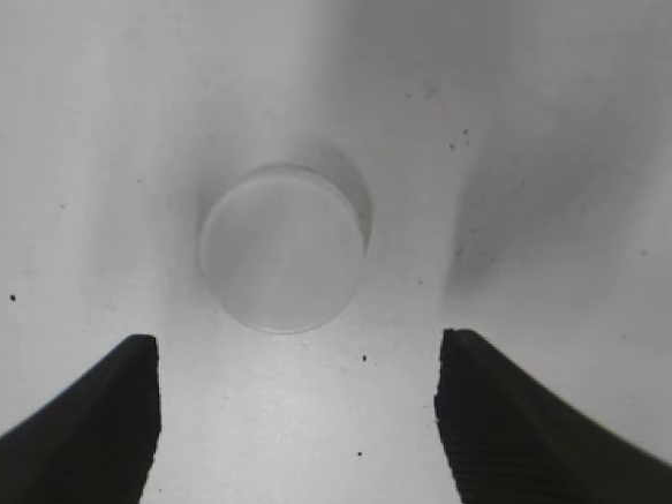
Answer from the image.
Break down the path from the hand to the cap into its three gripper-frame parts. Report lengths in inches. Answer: left: 0.1, up: 0.7, forward: 1.1
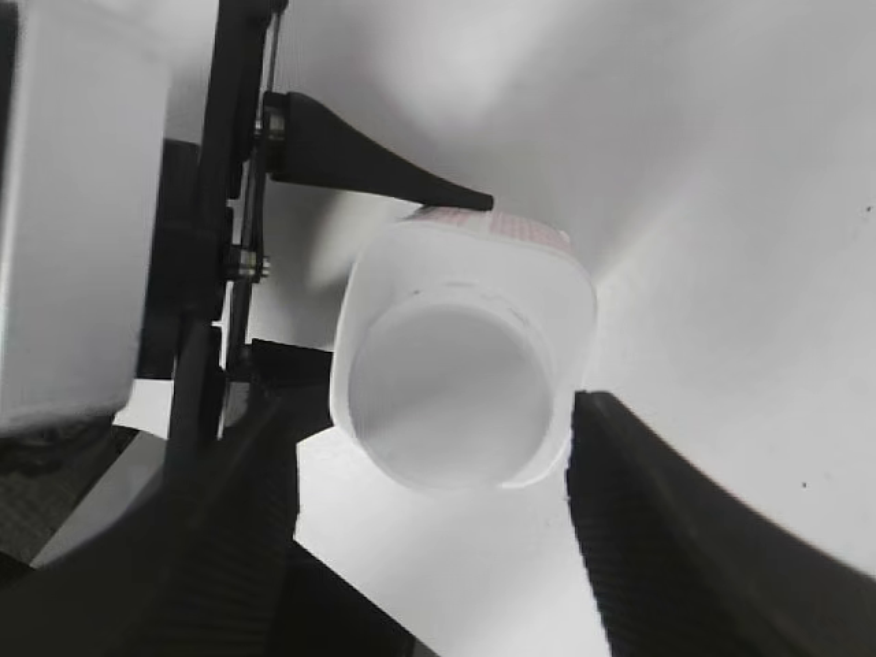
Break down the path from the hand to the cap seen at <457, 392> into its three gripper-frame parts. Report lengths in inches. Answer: right: 0.2, up: 0.3, forward: 0.2
